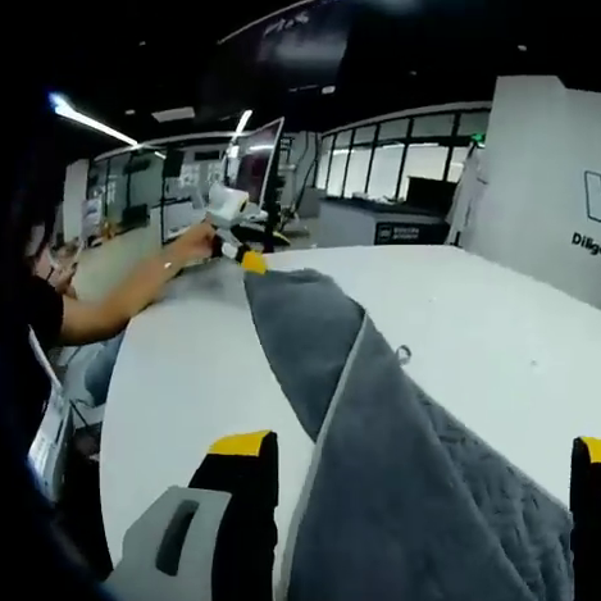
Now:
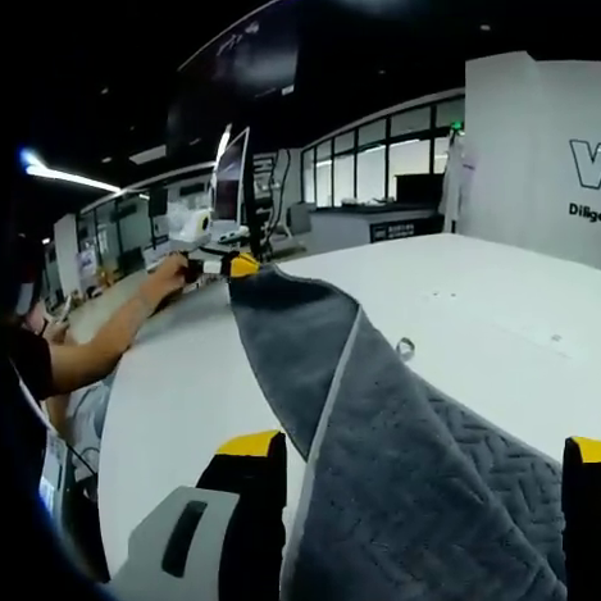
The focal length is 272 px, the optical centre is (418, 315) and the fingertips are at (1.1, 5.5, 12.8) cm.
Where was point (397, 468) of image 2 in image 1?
[393, 466]
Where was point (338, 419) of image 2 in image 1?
[345, 410]
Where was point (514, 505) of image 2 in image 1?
[485, 505]
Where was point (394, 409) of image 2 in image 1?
[392, 408]
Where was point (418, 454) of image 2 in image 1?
[411, 455]
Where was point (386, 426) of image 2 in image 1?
[384, 421]
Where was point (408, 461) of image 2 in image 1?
[402, 461]
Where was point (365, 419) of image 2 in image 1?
[367, 413]
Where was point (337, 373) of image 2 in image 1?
[345, 369]
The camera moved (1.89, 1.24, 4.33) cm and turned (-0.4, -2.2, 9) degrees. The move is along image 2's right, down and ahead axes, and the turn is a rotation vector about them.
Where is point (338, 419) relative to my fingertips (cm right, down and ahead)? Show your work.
Same point in image 1: (345, 410)
Lens distortion: small
Without the rotation = (345, 410) rotated by (0.4, 2.2, -9) degrees = (372, 416)
Parallax in x = 372 - 338 = 34 px
Pixels from centre = 372 - 418 = -46 px
Depth = (focal length × move right - pixels from centre × move ahead) / parallax = (272 × 1.89 - (-46) × 4.33) / 34 = (514.08 - (-199.18)) / 34 = 713.26 / 34 = 21.0 cm
Right of the camera ≈ -6.7 cm
Down from the camera ≈ 8.8 cm
Offset = (right, down, depth) - fingertips = (-6.7, 8.8, 21.0) - (1.1, 5.5, 12.8) = (-7.8, 3.3, 8.2) cm
Would the fingertips close on that exact spot? no
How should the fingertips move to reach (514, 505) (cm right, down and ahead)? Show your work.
Same point in image 1: (485, 505)
Lens distortion: too large to triangulate
Depth by eye ≈ 14.5 cm
Right of the camera ≈ 6.6 cm
Down from the camera ≈ 13.1 cm
Offset = (right, down, depth) - fingertips = (6.6, 13.1, 14.5) - (1.1, 5.5, 12.8) = (5.5, 7.6, 1.7) cm
Would the fingertips close on that exact spot? no
